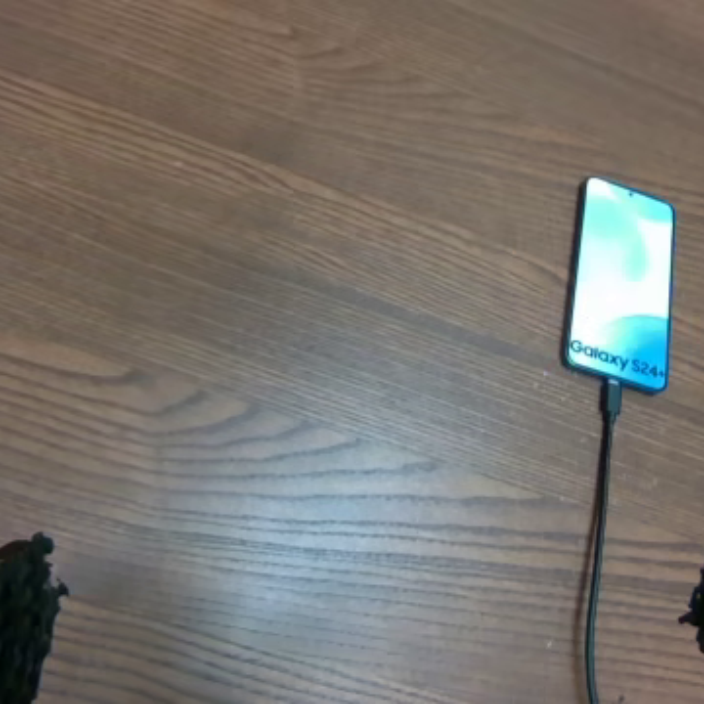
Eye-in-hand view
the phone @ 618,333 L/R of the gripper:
right
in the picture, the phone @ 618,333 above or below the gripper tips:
above
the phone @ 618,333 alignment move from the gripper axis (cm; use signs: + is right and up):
[17.7, -10.5]
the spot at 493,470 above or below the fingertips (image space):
above
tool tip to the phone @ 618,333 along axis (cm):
32.2
